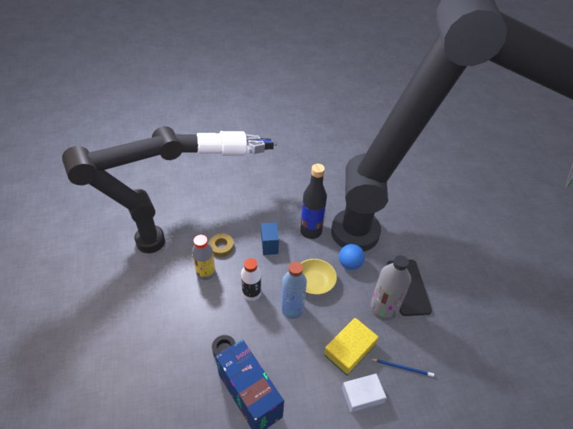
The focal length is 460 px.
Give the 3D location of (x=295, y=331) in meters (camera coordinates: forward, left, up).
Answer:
(1.058, -0.021, -0.269)

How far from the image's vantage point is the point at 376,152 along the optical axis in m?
1.012

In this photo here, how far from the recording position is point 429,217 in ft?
4.290

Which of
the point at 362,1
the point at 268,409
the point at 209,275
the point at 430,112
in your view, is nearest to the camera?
the point at 268,409

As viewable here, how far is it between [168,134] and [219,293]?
1.310 ft

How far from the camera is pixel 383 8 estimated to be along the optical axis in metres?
2.198

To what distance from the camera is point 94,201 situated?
1.308 metres

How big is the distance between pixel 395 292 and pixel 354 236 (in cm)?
24.7

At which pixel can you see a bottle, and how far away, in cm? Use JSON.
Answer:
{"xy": [391, 289], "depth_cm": 98.9}

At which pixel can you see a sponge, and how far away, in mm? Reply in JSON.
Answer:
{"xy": [350, 346], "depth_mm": 997}

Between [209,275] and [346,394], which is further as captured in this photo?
[209,275]

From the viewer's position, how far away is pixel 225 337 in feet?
3.350

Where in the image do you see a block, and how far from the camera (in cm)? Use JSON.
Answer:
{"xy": [363, 392], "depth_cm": 93.7}

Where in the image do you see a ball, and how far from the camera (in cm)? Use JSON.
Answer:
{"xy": [352, 257], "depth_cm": 113.2}

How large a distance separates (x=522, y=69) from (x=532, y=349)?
0.624m

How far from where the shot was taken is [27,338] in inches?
40.36

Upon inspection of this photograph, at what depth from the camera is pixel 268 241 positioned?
1.159 m

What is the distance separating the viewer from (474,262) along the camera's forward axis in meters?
1.208

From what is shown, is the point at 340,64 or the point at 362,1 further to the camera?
the point at 362,1

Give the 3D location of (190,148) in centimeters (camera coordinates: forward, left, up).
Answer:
(110.0, 23.0, 15.8)

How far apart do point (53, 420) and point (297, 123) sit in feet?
3.616
